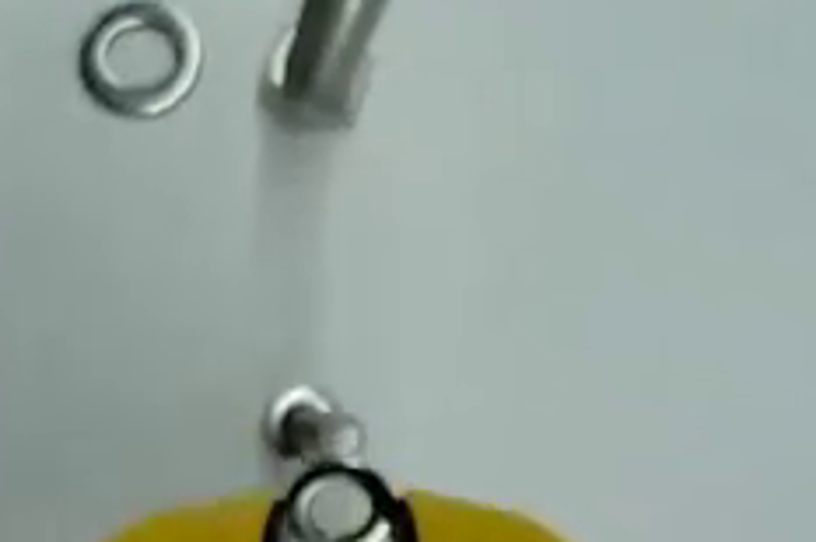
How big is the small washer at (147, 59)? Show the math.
Actual size: about 3.4 cm
Opposite edges: (82, 59), (197, 59)
Size in the image = 197 - 82 = 115 px
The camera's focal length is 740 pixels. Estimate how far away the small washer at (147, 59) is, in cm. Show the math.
Depth = focal length * actual size / size in the image = 740 * 3.4 / 115 = 21.9 cm
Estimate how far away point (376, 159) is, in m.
0.211
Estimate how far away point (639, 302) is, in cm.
21.1
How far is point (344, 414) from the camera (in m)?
0.186
